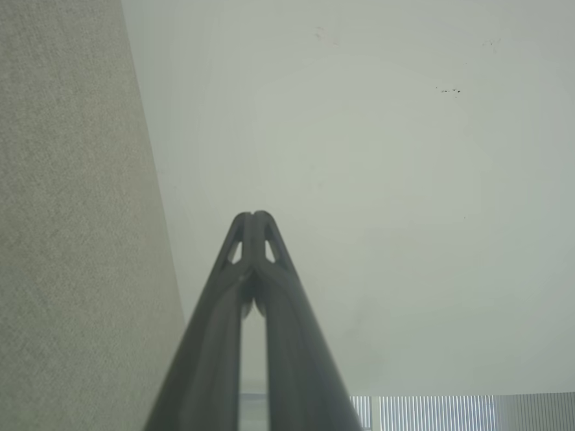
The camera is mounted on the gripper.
Q1. What distance is there between the surface at [570, 109] and the surface at [569, 208]?
A1. 211 mm

Q2. Depth of the surface at [573, 52] from the viewer?
A2. 498 mm

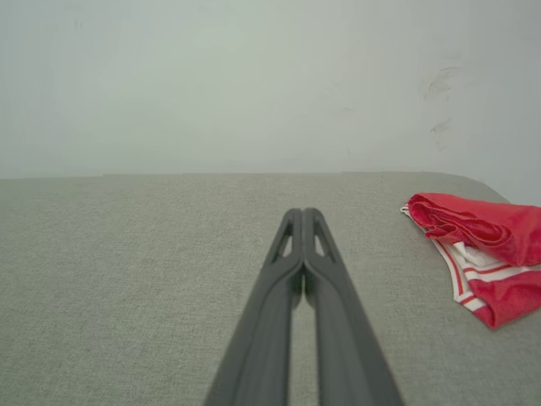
Q3. What distance is there between the surface at [391, 81] and the surface at [446, 391]?
A3. 586 mm

Q4. Depth of the surface at [322, 103] from the viewer?
A4. 647 mm

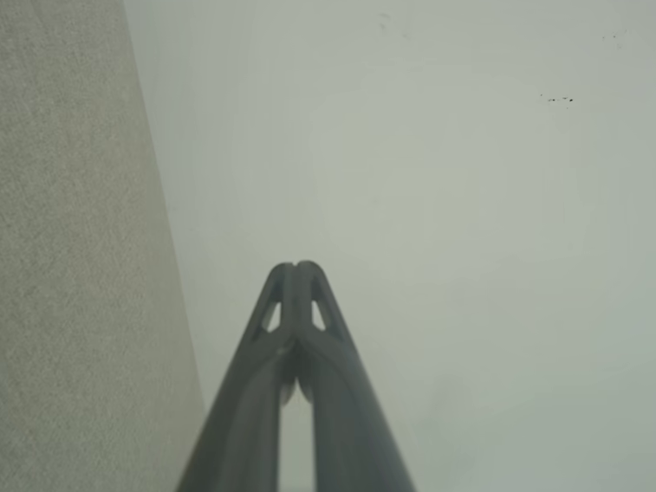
Q5. What distance is there between the surface at [532, 23] and the surface at [468, 199]?
A5. 217 mm

Q6. Depth of the surface at [90, 417] from the viewer?
A6. 255 mm

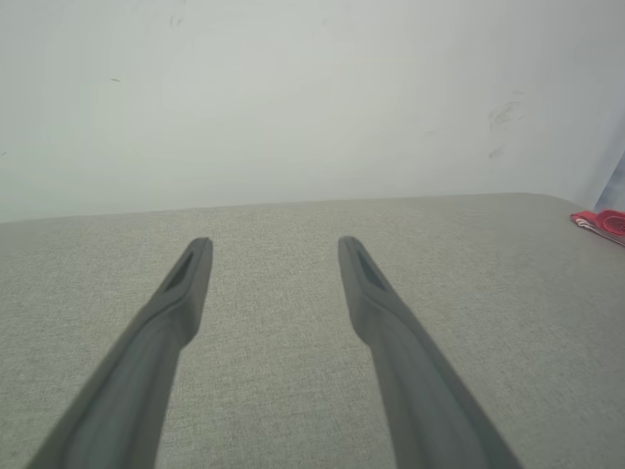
Q7. What distance is there between the surface at [7, 422] and the surface at [16, 90]?
A7. 524 mm

Q8. Depth of the surface at [7, 422] from the viewer?
A8. 178 mm

